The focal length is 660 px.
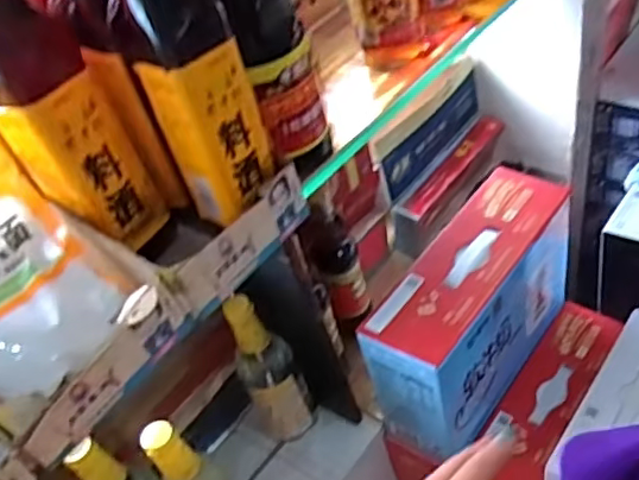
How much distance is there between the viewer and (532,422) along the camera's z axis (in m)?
0.804

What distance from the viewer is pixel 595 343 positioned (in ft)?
2.837

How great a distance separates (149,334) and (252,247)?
0.100 m

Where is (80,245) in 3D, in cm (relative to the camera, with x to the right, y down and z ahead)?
(-15.3, 0.7, 48.1)

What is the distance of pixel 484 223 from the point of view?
2.623ft

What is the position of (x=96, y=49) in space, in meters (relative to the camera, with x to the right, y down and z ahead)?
(-0.137, -0.119, 0.480)

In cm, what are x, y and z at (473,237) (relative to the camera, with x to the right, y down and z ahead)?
(19.0, -0.3, 79.1)

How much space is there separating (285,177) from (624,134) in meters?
0.716

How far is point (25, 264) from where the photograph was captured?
471 mm

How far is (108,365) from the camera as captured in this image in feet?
1.424

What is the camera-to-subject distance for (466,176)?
113.0cm

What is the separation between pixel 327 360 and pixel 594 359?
0.373 metres

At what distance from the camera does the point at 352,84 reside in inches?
29.02

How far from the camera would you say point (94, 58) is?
0.479 metres

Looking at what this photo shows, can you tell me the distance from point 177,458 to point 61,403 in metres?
0.252

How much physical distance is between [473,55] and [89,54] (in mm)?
758

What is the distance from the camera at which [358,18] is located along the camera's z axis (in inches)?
27.13

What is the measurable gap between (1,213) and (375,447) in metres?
0.536
